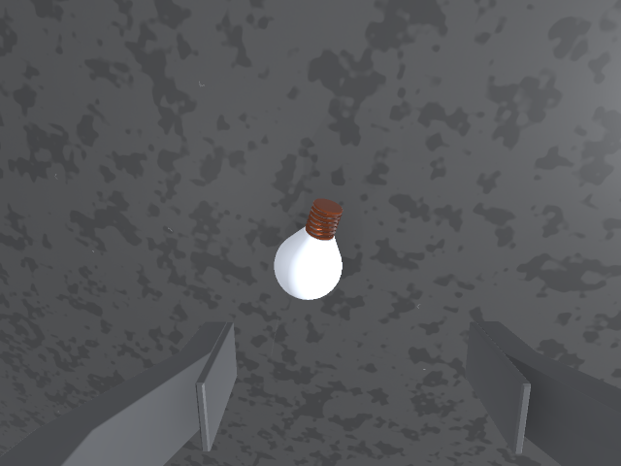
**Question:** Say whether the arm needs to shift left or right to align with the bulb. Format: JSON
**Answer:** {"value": "left"}

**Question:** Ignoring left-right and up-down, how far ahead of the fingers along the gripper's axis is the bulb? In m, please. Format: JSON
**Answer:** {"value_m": 0.015}

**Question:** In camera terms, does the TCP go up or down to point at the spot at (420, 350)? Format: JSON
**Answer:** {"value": "down"}

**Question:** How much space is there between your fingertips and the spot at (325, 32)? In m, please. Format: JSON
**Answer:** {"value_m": 0.109}

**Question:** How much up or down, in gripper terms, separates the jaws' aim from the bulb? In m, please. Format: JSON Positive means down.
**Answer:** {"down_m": -0.030}

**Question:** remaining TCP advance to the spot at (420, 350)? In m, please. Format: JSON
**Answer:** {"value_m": 0.045}

